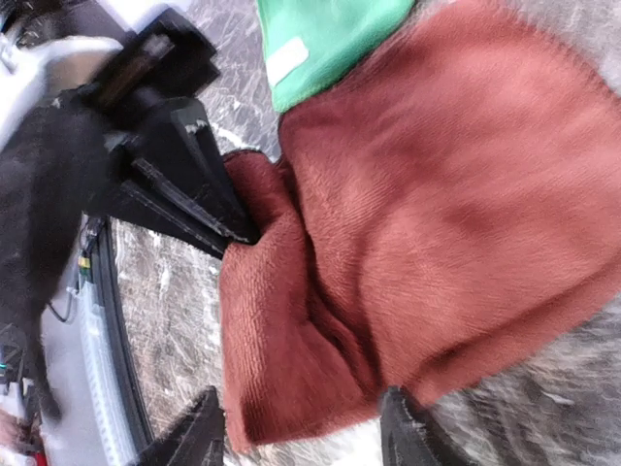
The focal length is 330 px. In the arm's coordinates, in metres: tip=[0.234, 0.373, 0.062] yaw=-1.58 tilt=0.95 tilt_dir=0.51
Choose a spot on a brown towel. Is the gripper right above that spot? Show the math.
Brown towel: at (437, 211)
Spot straight below the gripper: (329, 395)
Offset right in the image ≈ 0.040 m
Offset up in the image ≈ 0.064 m
Image right, in the arm's axes = (cos(yaw), sin(yaw)) = (cos(-1.58), sin(-1.58)) = (-0.009, -1.000)
Image up, in the arm's axes = (-sin(yaw), cos(yaw)) = (1.000, -0.009)
Move = offset right · image right + offset up · image up = 0.040 · (-0.009, -1.000) + 0.064 · (1.000, -0.009) = (0.064, -0.041) m
Goal = tip + move = (0.234, 0.373) + (0.064, -0.041) = (0.298, 0.332) m
Distance to move = √(0.064² + (-0.041)²) = 0.076 m
Lined up (within 0.02 m)? 0.076 ≥ 0.02, so no
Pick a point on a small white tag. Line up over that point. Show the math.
Small white tag: at (292, 53)
Spot straight below the gripper: (329, 395)
Offset right in the image ≈ -0.037 m
Offset up in the image ≈ 0.211 m
Image right, in the arm's axes = (cos(yaw), sin(yaw)) = (cos(-1.58), sin(-1.58)) = (-0.009, -1.000)
Image up, in the arm's axes = (-sin(yaw), cos(yaw)) = (1.000, -0.009)
Move = offset right · image right + offset up · image up = -0.037 · (-0.009, -1.000) + 0.211 · (1.000, -0.009) = (0.211, 0.035) m
Goal = tip + move = (0.234, 0.373) + (0.211, 0.035) = (0.445, 0.408) m
Distance to move = √(0.211² + 0.035²) = 0.214 m
Lined up before the move (within 0.02 m)? 0.214 ≥ 0.02, so no
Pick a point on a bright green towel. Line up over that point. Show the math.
Bright green towel: at (315, 39)
Spot straight below the gripper: (329, 395)
Offset right in the image ≈ -0.017 m
Offset up in the image ≈ 0.215 m
Image right, in the arm's axes = (cos(yaw), sin(yaw)) = (cos(-1.58), sin(-1.58)) = (-0.009, -1.000)
Image up, in the arm's axes = (-sin(yaw), cos(yaw)) = (1.000, -0.009)
Move = offset right · image right + offset up · image up = -0.017 · (-0.009, -1.000) + 0.215 · (1.000, -0.009) = (0.215, 0.015) m
Goal = tip + move = (0.234, 0.373) + (0.215, 0.015) = (0.449, 0.388) m
Distance to move = √(0.215² + 0.015²) = 0.216 m
Lined up before the move (within 0.02 m)? 0.216 ≥ 0.02, so no
